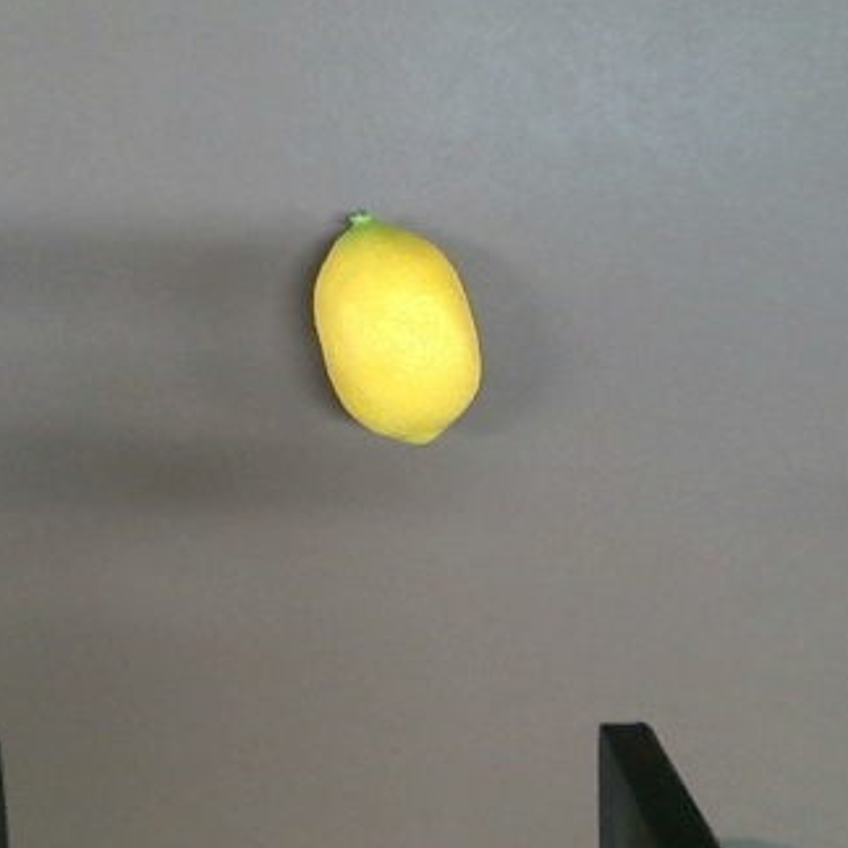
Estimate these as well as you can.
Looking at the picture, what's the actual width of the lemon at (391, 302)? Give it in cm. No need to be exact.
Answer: Approximately 6 centimetres.
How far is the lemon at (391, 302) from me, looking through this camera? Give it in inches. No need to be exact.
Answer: Approximately 15 inches.
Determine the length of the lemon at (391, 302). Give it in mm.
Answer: Approximately 92 millimetres.
